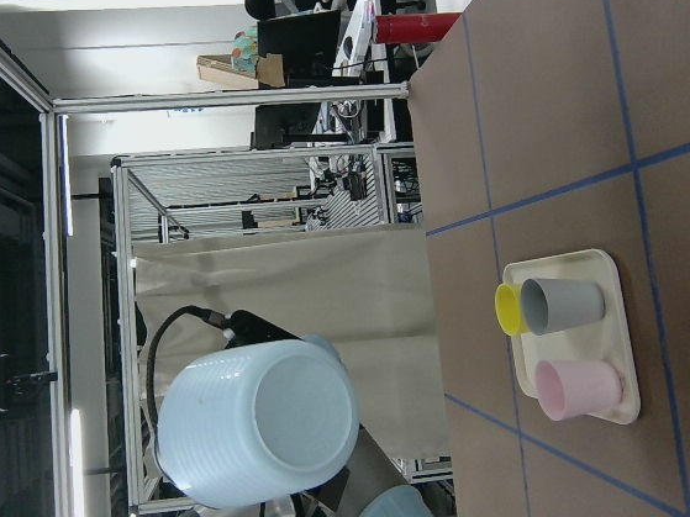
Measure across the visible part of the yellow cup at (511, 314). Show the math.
Real span ≈ 7.3 cm
Endpoints: (505, 284), (515, 334)
Span in the image = √((515 - 505)² + (334 - 284)²) = 51 px
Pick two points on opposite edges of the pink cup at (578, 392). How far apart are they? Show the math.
Real span ≈ 6.6 cm
Endpoints: (578, 360), (578, 415)
Span in the image = 415 - 360 = 55 px
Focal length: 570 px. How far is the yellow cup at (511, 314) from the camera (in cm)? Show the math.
Depth = focal length × real span / span in the image = 570 × 7.3 / 51 = 81.6 cm
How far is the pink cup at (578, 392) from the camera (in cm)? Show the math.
Depth = focal length × real span / span in the image = 570 × 6.6 / 55 = 68.4 cm
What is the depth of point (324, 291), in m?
1.989
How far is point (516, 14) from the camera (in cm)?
91.0
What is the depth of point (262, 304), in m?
1.971
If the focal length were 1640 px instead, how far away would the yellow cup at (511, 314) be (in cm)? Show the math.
Depth = focal length × real span / span in the image = 1640 × 7.3 / 51 = 234.7 cm
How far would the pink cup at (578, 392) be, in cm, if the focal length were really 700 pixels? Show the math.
Depth = focal length × real span / span in the image = 700 × 6.6 / 55 = 84.0 cm
